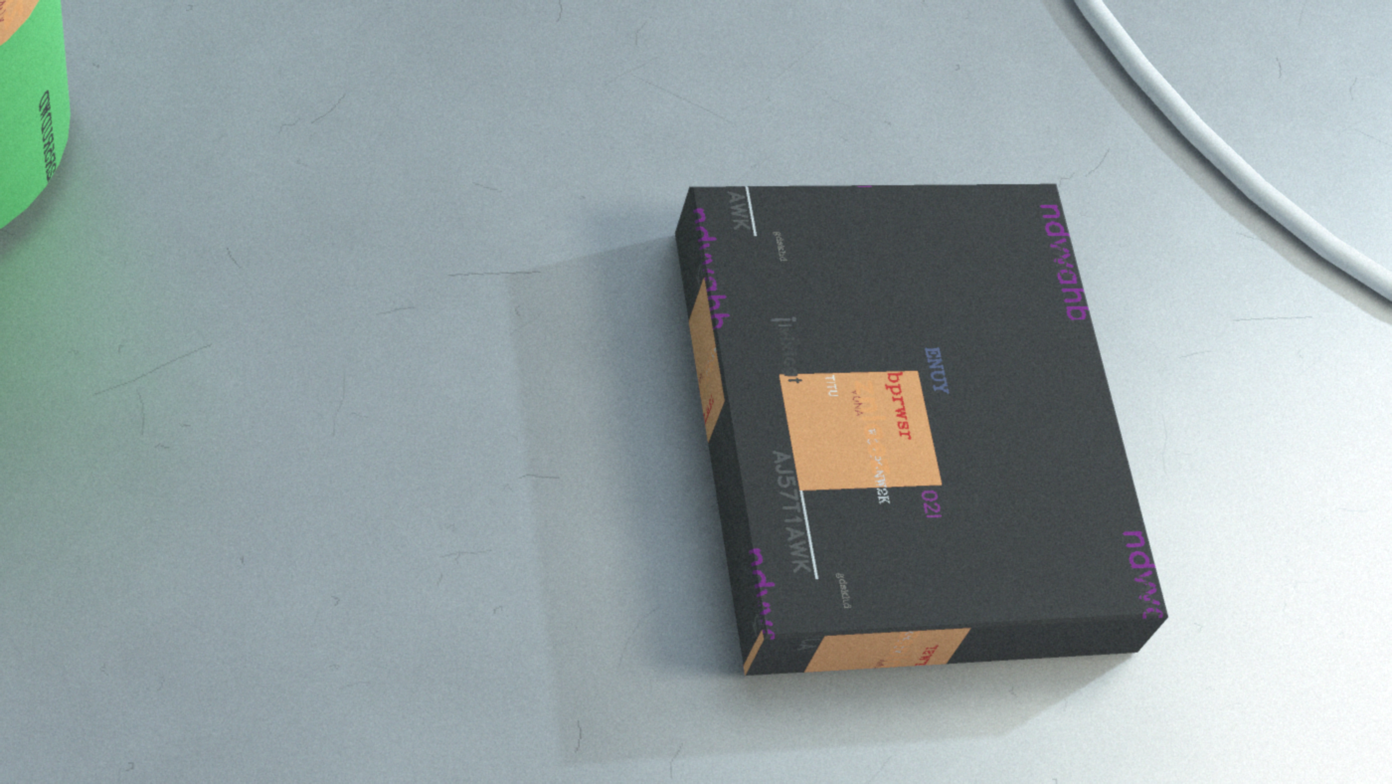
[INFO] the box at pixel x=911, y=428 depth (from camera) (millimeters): 523
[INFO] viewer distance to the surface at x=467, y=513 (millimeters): 515
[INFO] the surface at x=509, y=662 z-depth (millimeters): 499
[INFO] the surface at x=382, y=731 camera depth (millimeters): 485
